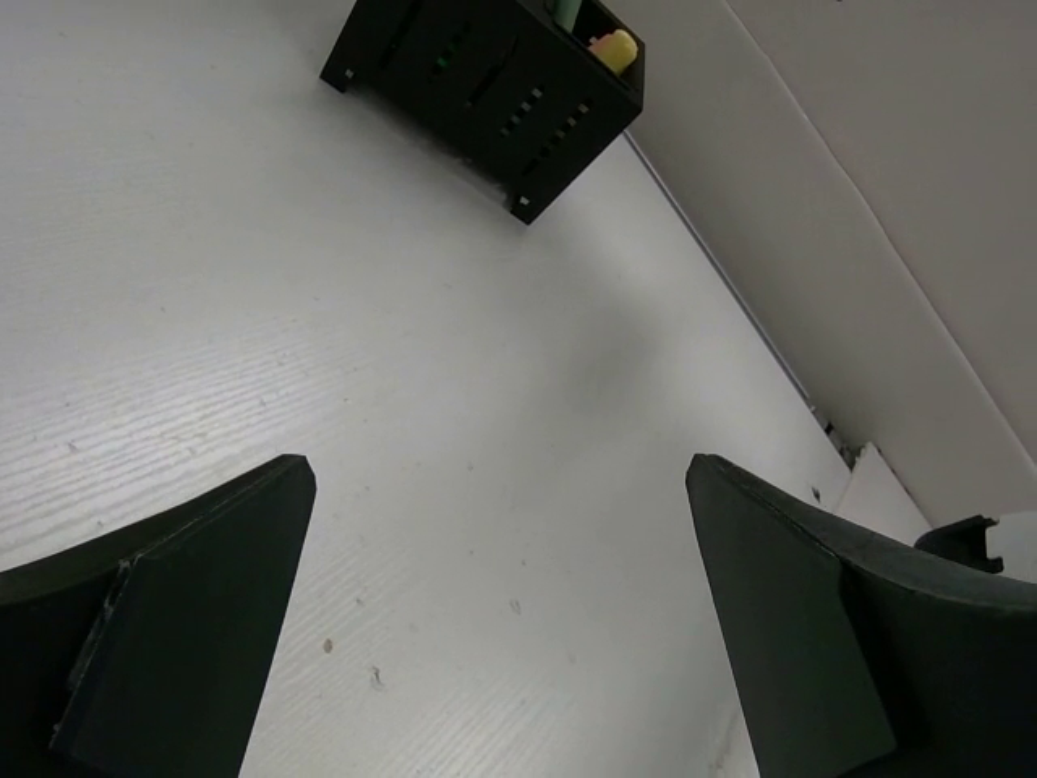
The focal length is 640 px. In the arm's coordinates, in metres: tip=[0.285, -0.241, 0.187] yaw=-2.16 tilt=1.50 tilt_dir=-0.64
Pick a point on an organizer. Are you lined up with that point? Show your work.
Organizer: pixel (486, 81)
Spot straight below the gripper: (269, 626)
Offset right in the picture ~ 0.045 m
Offset up in the picture ~ 0.346 m
Picture right, in the arm's axes = (cos(yaw), sin(yaw)) = (cos(-2.16), sin(-2.16)) = (-0.556, -0.831)
Picture up, in the arm's axes = (-sin(yaw), cos(yaw)) = (0.831, -0.556)
Move = offset right * picture right + offset up * picture up = 0.045 * (-0.556, -0.831) + 0.346 * (0.831, -0.556) = (0.263, -0.230) m
New position = tip + move = (0.285, -0.241) + (0.263, -0.230) = (0.548, -0.471) m
Length of the move = sqrt(0.263**2 + (-0.230)**2) = 0.349 m
Lined up (within 0.02 m)? 0.349 >= 0.02, so no
